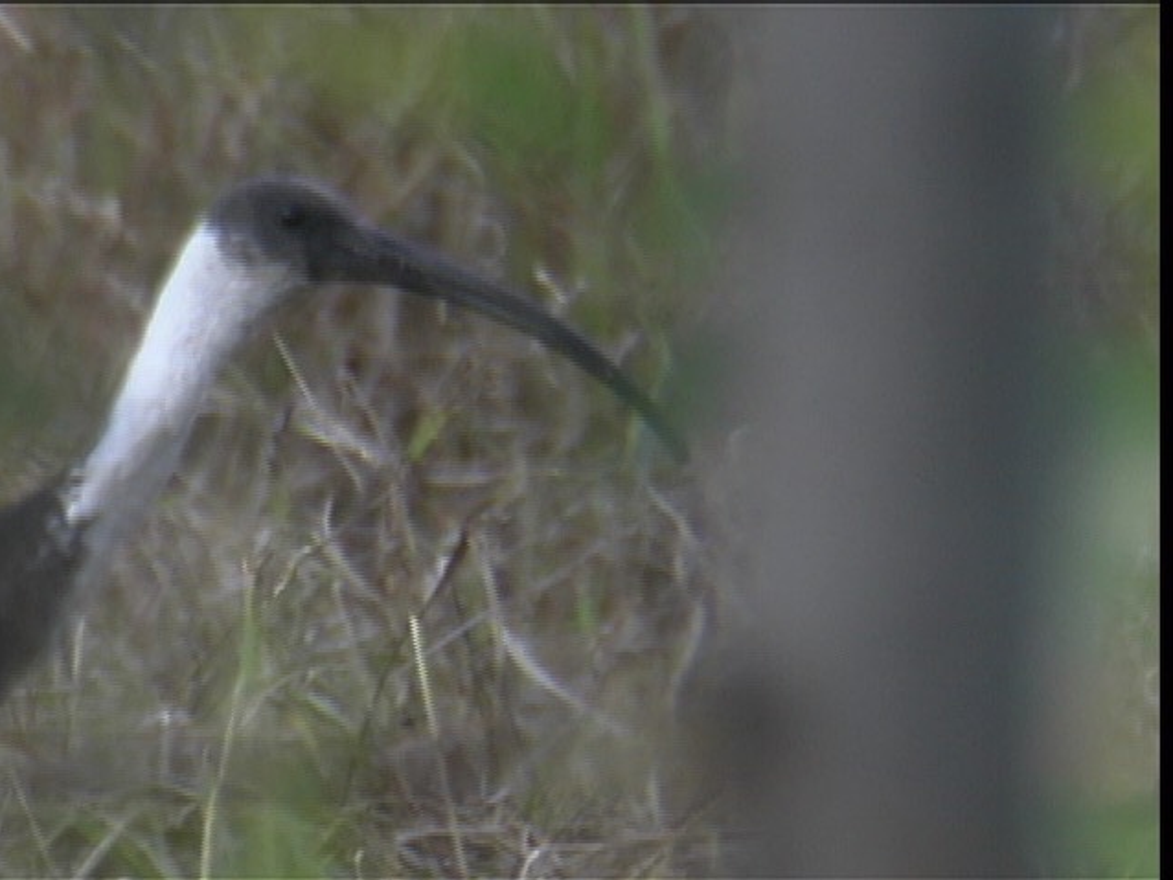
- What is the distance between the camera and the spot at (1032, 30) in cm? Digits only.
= 116.1
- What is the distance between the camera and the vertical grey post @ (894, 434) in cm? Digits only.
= 116.1
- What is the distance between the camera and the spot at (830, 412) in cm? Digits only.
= 116.2
